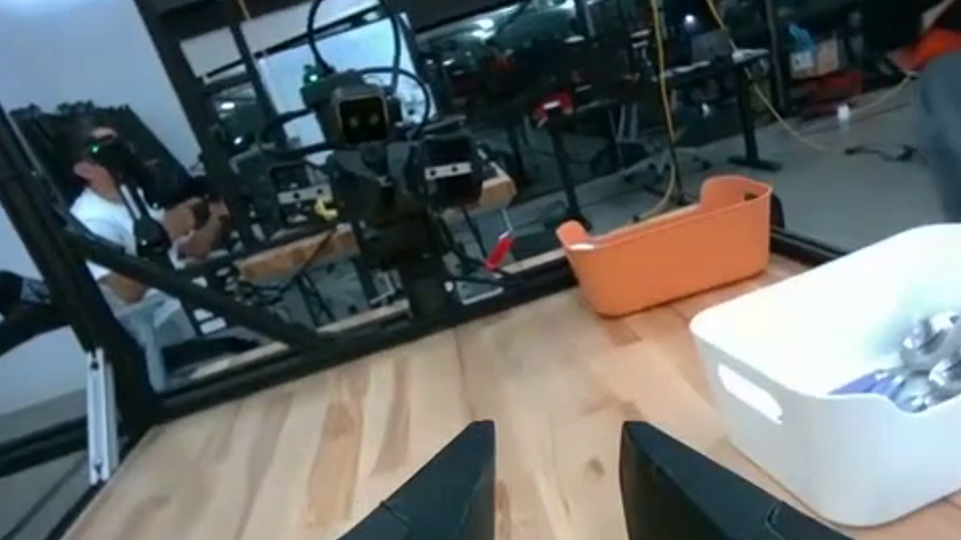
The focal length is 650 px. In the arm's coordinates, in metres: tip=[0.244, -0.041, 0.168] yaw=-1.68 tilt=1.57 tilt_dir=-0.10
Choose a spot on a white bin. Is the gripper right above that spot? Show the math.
White bin: at (868, 459)
Where the gripper would land: below the image
Gap right in the image ≈ 0.117 m
Gap up in the image ≈ 0.155 m
Image right, in the arm's axes = (cos(yaw), sin(yaw)) = (cos(-1.68), sin(-1.68)) = (-0.109, -0.994)
Image up, in the arm's axes = (-sin(yaw), cos(yaw)) = (0.994, -0.109)
Move = gap right × image right + gap up × image up = 0.117 × (-0.109, -0.994) + 0.155 × (0.994, -0.109) = (0.141, -0.133) m
Target = tip + move = (0.244, -0.041) + (0.141, -0.133) = (0.385, -0.174) m
Distance to move = √(0.141² + (-0.133)²) = 0.194 m
Lined up (within 0.02 m)? 0.194 ≥ 0.02, so no
